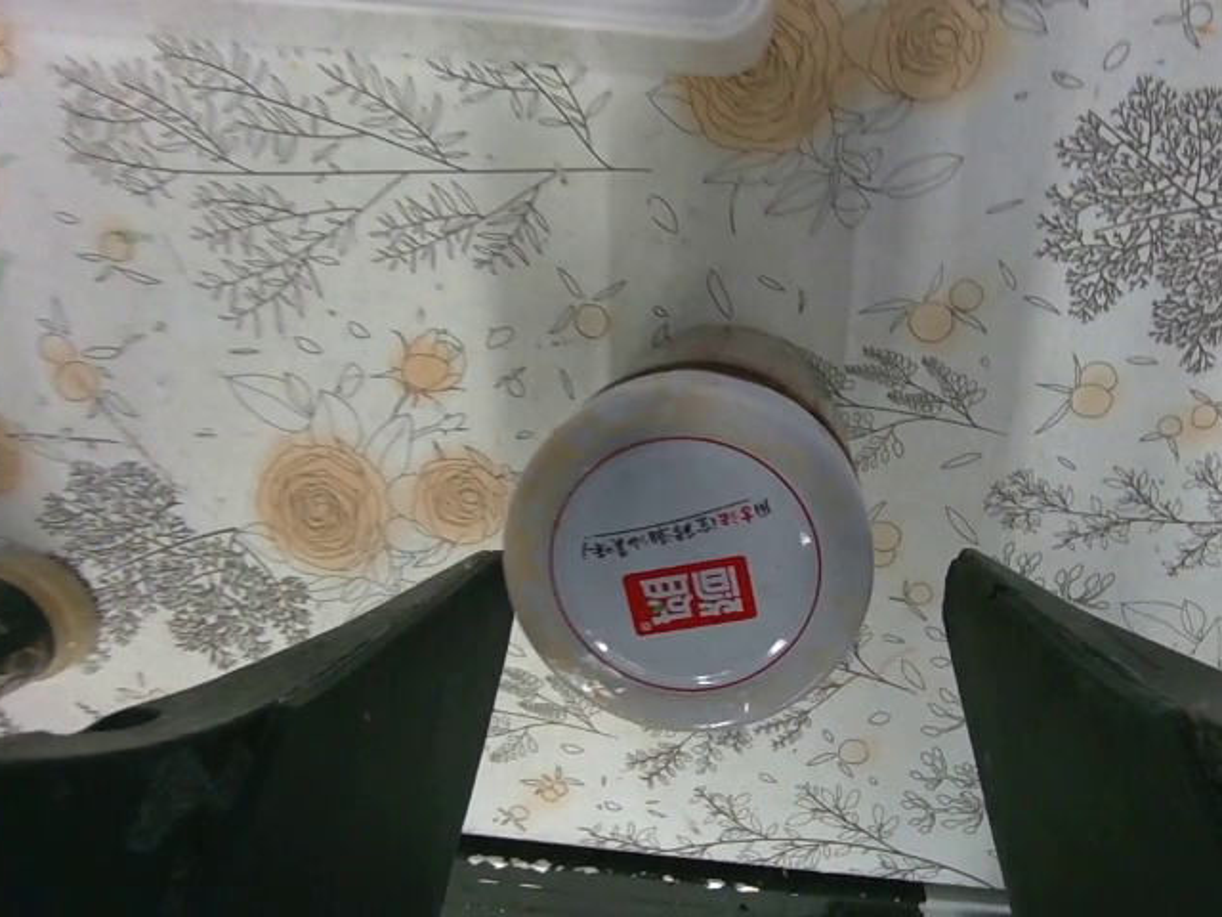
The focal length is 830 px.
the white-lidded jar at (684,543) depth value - 13.1 cm
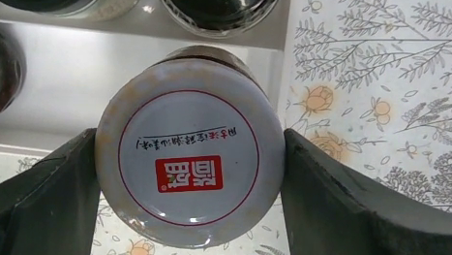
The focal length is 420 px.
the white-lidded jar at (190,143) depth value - 12.8 cm
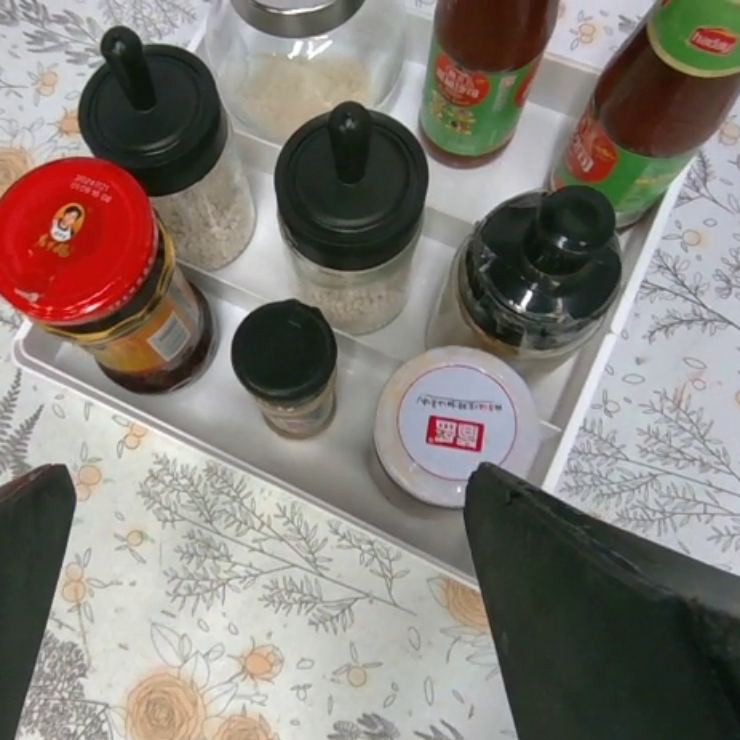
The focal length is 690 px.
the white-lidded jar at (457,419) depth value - 26.0 cm
